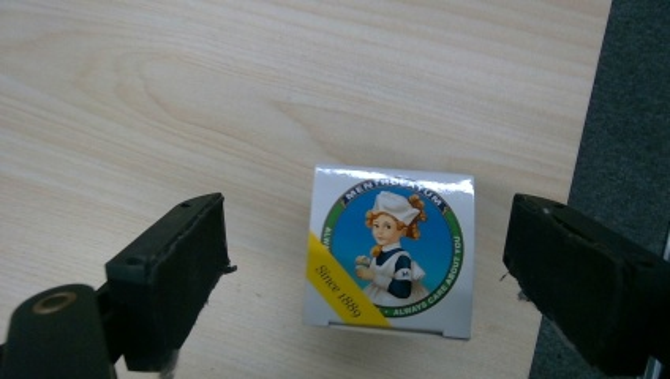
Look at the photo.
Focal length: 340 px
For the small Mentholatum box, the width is 0.04 m.
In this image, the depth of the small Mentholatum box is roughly 0.09 m.
